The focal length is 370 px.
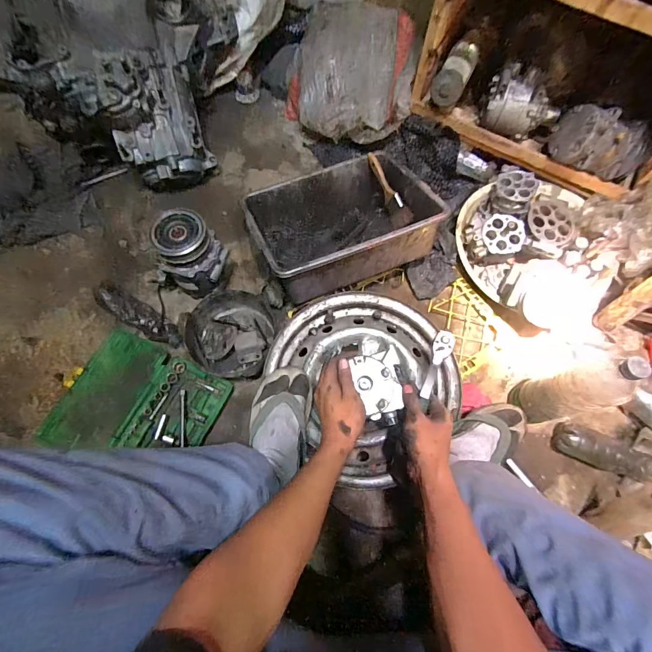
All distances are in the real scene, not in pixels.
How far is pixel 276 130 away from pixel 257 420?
2.802ft

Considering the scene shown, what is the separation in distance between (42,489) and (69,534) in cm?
4.0

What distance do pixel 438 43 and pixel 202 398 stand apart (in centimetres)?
93.6

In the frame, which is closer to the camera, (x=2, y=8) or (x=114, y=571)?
(x=114, y=571)

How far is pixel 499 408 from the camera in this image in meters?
0.638

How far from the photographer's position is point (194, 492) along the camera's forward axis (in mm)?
390

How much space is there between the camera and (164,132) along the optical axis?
875 mm

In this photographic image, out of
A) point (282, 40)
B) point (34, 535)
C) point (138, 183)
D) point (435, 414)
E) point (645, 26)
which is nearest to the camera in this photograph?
point (34, 535)

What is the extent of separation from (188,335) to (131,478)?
0.477m

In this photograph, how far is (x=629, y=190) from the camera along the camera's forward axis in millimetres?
828

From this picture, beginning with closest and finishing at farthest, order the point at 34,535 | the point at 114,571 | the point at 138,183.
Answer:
the point at 34,535, the point at 114,571, the point at 138,183

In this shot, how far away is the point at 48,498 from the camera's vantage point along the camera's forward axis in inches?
10.92

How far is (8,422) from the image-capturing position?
2.570 ft

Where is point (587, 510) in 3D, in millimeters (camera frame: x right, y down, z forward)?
(513, 362, 710)

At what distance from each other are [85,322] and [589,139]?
1.179m

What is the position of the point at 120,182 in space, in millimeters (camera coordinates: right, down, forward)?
(-534, -374, 967)

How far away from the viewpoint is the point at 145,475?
0.352m

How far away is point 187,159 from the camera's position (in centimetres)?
89.8

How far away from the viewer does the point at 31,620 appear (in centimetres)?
24.4

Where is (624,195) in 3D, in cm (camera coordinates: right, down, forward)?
(67.1, -29.3, 82.2)

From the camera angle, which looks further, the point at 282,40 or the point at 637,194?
the point at 282,40

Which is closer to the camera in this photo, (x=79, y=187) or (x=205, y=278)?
(x=205, y=278)

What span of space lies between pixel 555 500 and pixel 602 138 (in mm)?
753
